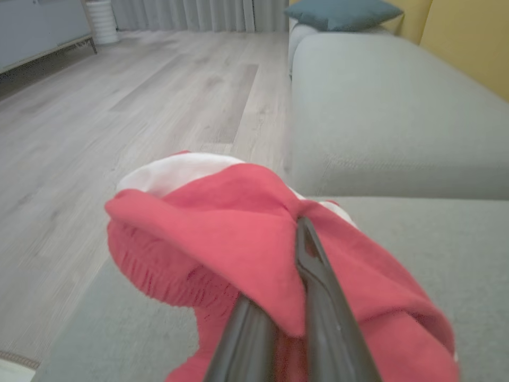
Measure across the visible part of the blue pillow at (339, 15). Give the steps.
Actual size ≈ 58.7 cm
Edge pixels: (288, 15), (397, 15)
Size in pixels = 397 - 288 = 109 px
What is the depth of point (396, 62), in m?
0.82
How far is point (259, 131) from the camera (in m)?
1.22
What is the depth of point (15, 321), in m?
0.56
